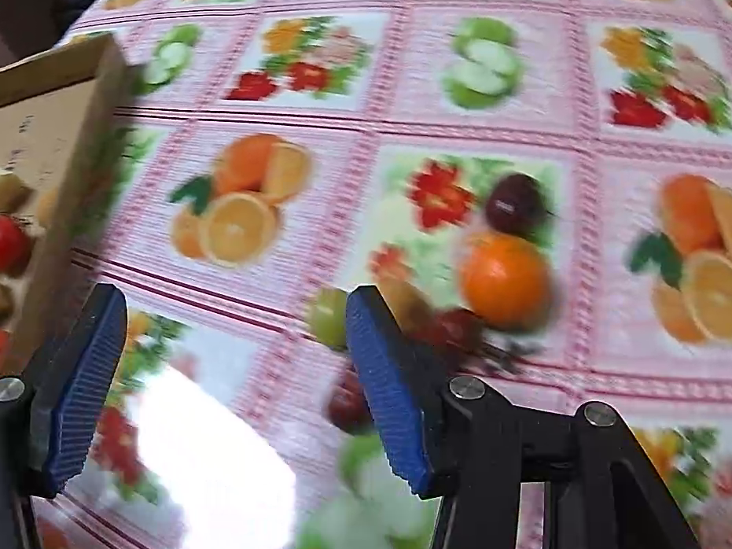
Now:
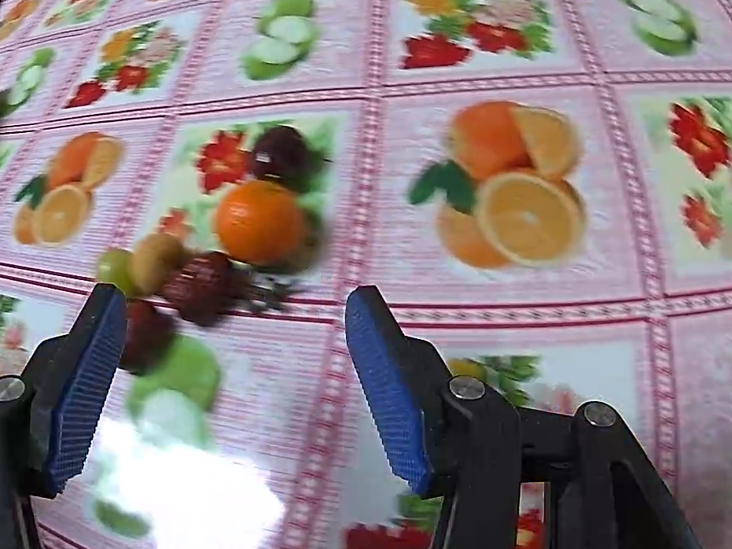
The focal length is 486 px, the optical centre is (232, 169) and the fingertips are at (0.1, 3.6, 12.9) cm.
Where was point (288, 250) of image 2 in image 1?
[533, 312]
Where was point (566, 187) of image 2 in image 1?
out of view
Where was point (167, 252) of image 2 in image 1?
[408, 302]
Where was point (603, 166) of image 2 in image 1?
out of view
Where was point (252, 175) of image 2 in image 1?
[487, 221]
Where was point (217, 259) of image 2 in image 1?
[463, 316]
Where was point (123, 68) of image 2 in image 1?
[297, 64]
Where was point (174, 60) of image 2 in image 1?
[360, 67]
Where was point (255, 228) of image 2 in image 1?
[515, 289]
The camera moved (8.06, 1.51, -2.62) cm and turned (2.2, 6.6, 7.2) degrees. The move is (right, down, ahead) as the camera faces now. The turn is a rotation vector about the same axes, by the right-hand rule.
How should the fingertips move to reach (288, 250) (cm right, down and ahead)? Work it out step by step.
Match in image 1: (533, 312)
Lens distortion: too large to triangulate
Depth by eye ≈ 19.0 cm
Right of the camera = (x - centre x) · depth / focal length = (288 - 232) · 19.0 / 486 = 2.2 cm
Down from the camera = (y - centre y) · depth / focal length = (250 - 169) · 19.0 / 486 = 3.2 cm
From the fingertips = (right, down, depth) - fingertips = (2.2, 3.2, 19.0) - (0.1, 3.6, 12.9) = (2.1, -0.4, 6.1) cm
Would closing now pinch that exact spot? no
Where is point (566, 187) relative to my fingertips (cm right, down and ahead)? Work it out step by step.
Match in image 1: out of view, so can't triangulate
Depth by eye ≈ 16.8 cm
Right of the camera ≈ 13.9 cm
Down from the camera ≈ 0.8 cm
From the fingertips = (right, down, depth) - fingertips = (13.9, 0.8, 16.8) - (0.1, 3.6, 12.9) = (13.8, -2.8, 3.9) cm
Would closing now pinch that exact spot? no
